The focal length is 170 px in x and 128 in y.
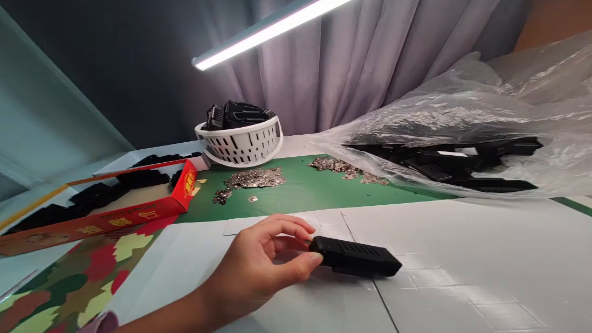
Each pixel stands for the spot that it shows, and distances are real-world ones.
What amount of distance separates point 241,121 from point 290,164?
150 mm

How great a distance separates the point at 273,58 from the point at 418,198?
0.438 m

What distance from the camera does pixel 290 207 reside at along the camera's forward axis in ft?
0.795

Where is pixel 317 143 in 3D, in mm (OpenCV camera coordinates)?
(42, -59, 339)

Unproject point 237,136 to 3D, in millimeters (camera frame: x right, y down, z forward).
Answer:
(-111, -75, 310)

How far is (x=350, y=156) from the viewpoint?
31.1 cm

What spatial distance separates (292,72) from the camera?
1.334ft

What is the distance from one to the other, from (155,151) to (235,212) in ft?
1.377

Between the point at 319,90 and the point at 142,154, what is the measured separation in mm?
549

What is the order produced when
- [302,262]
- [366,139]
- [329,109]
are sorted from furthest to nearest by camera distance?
[329,109]
[366,139]
[302,262]

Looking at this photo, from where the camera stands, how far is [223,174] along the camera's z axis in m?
0.352

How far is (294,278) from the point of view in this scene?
0.112 m

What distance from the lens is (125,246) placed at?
0.646 ft

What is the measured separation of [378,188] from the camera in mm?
269

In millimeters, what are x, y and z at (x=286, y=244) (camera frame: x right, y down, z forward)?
(-10, 99, 159)

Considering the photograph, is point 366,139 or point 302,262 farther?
point 366,139

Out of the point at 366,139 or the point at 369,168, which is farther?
the point at 366,139

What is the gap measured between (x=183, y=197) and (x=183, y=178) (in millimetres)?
50

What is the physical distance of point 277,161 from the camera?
385 mm

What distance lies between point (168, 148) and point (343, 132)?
485 mm

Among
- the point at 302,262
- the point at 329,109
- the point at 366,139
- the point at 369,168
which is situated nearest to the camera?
the point at 302,262

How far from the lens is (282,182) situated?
0.304 metres
